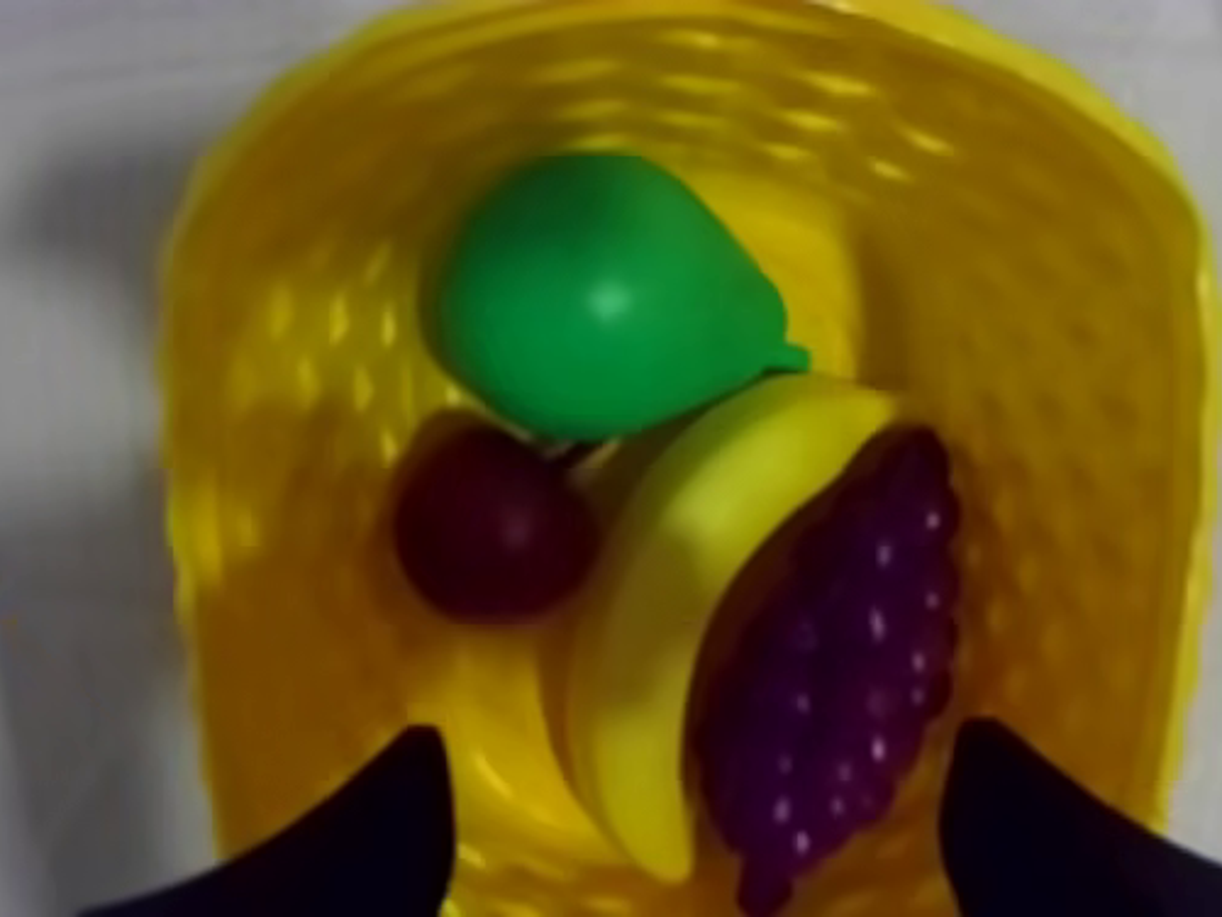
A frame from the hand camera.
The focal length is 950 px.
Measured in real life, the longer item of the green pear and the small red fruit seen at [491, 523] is the green pear.
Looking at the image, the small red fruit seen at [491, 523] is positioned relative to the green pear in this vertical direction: down.
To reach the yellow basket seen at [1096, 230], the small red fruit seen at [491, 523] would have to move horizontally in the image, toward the right.
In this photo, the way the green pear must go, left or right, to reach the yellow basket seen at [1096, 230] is right.
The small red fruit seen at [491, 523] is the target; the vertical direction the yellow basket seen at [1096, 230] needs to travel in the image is down.
